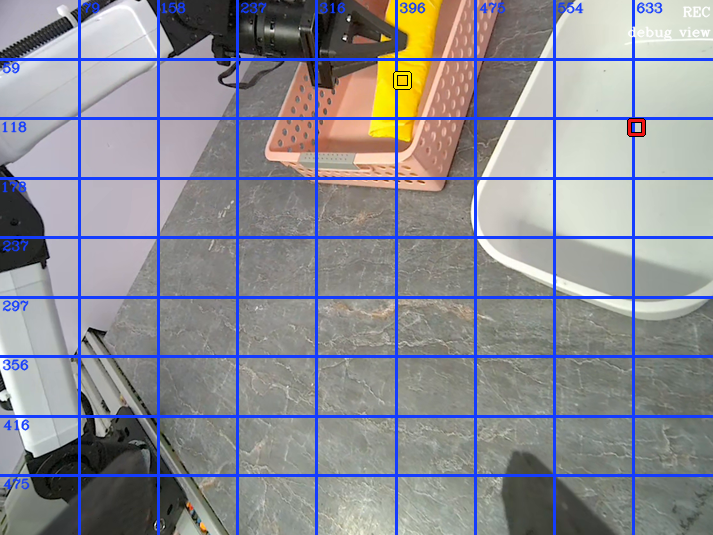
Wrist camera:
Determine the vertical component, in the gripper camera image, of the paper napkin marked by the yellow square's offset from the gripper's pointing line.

up: 1.6 centimeters

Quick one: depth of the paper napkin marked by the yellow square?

approximately 44.7 centimeters

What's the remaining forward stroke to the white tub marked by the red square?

approximately 28.8 centimeters

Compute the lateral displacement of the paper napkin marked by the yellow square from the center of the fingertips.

right: 8.6 centimeters

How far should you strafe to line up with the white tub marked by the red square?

right: 26.0 centimeters

